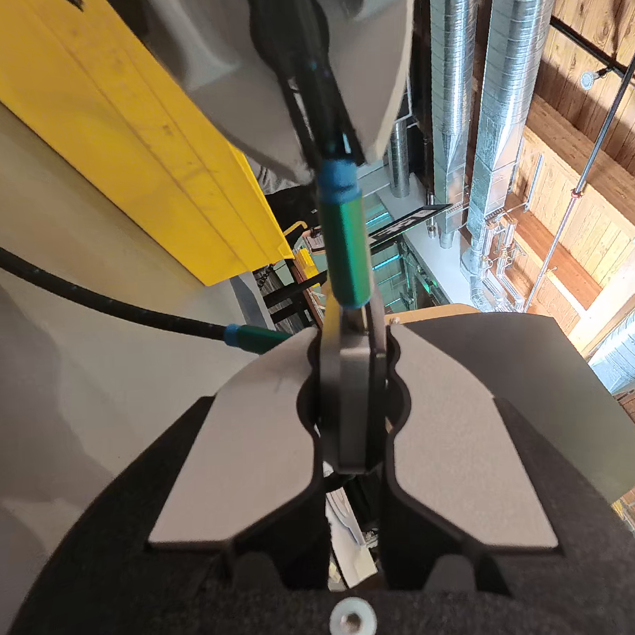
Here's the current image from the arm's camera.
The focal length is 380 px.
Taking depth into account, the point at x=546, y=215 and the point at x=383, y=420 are 5113 mm apart.
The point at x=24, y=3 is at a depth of 220 mm.
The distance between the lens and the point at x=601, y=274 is 3783 mm.
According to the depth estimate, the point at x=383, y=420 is 98 mm from the camera.
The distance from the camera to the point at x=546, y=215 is 4306 mm.
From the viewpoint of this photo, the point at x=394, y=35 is 83 mm away.
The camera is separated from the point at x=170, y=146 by 297 mm.
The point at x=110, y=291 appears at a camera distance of 249 mm.
